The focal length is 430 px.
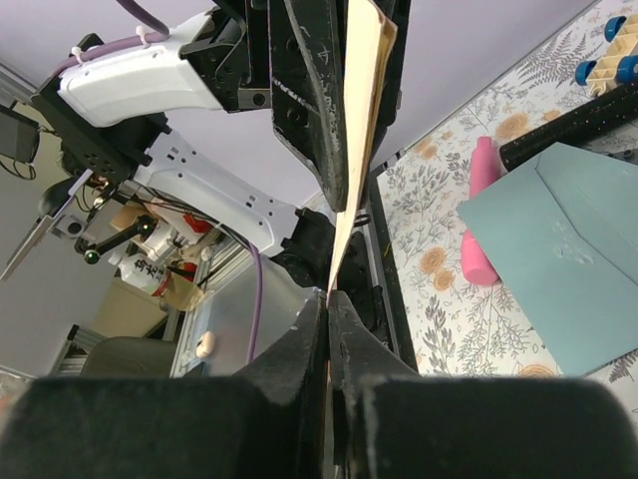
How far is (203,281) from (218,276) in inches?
3.22

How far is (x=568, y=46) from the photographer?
59.1cm

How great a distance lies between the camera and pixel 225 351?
2.761 ft

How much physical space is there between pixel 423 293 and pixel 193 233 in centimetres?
76.1

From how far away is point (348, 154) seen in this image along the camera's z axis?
0.144 metres

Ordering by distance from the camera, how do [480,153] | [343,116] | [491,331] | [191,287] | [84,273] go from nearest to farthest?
1. [343,116]
2. [491,331]
3. [480,153]
4. [191,287]
5. [84,273]

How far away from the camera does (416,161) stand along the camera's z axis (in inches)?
28.29

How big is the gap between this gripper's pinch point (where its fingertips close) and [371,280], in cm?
48.8

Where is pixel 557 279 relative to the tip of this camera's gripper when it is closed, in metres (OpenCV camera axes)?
(0.218, 0.018, 0.242)

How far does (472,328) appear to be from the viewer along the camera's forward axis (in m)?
0.461

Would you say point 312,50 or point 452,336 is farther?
point 452,336

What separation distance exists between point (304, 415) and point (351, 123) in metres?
0.108

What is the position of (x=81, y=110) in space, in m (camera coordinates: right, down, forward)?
(-0.230, -0.125, 0.424)

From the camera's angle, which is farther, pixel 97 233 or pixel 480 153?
pixel 97 233

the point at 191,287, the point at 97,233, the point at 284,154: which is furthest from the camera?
the point at 191,287

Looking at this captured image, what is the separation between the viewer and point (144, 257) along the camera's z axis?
1.038 meters

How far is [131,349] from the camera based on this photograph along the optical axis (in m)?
1.667

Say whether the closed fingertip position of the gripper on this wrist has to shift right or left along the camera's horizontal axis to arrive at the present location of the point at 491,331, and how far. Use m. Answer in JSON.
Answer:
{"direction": "right", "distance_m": 0.176}

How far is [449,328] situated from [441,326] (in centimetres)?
1.2

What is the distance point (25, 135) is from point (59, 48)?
0.665ft

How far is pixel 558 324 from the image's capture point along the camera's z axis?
37.5 cm

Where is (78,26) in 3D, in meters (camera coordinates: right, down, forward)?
(-0.384, -0.339, 0.696)

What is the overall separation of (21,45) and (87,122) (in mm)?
425

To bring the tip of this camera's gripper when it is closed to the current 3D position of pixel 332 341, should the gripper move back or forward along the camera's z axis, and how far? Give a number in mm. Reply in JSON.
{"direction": "back", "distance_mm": 50}

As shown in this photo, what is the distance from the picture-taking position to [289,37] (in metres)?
0.185

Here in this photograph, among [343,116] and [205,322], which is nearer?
[343,116]

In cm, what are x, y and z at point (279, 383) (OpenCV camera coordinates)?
(-0.6, 2.4, 7.1)
